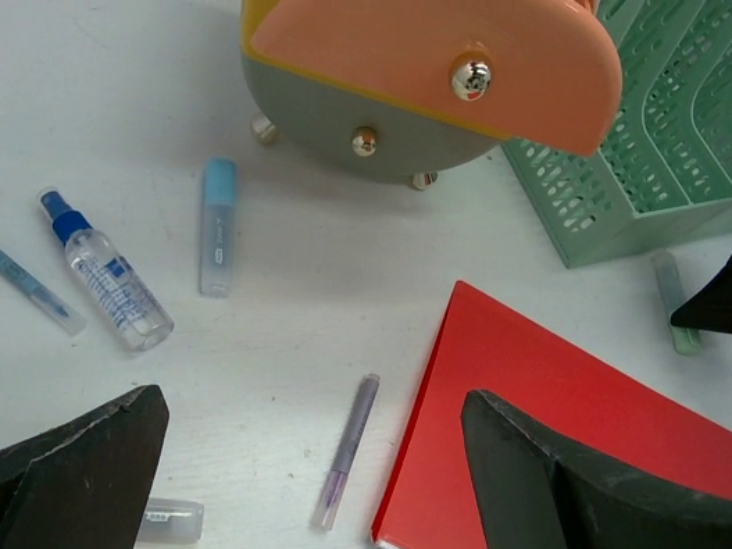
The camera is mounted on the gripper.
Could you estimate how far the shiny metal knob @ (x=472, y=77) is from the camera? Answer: 27.1 cm
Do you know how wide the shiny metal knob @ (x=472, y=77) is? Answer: 1.9 cm
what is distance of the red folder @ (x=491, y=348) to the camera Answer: 46.6 cm
